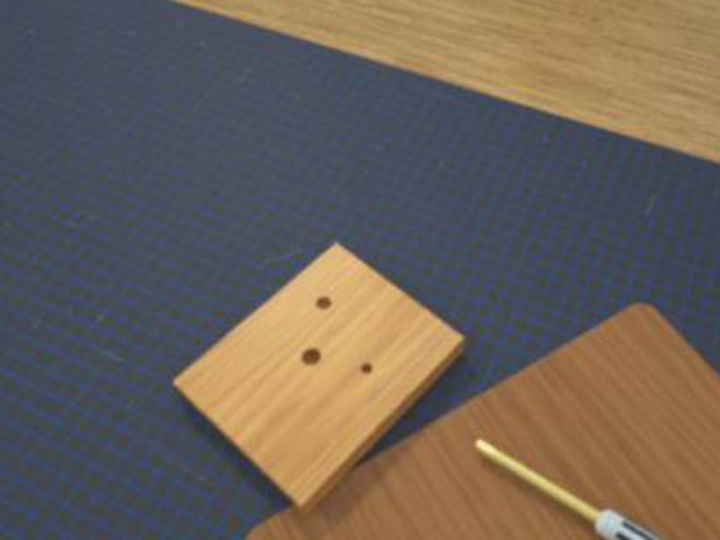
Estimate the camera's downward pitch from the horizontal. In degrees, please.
54°.
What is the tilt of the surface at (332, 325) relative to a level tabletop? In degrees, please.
0°.
